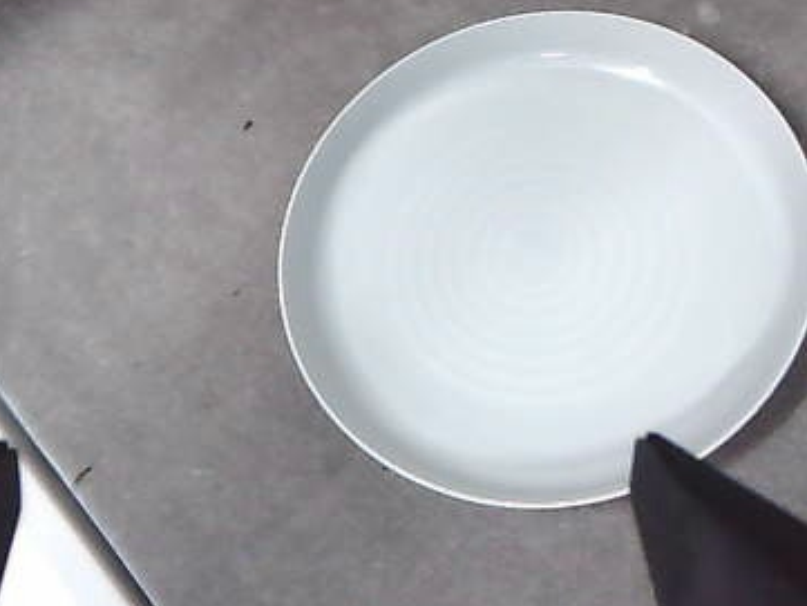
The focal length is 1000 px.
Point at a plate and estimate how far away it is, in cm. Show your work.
Position in the image: (548, 247)
Edges: (304, 377), (794, 138)
Span in pixels = sqrt((794 - 304)**2 + (377 - 138)**2) = 545 px
Physical span ~ 18.7 cm
Depth = focal length * physical span / span in pixels = 1000 * 18.7 / 545 = 34.3 cm
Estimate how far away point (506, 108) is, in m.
0.390
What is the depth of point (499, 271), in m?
0.366
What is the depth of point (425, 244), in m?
0.380
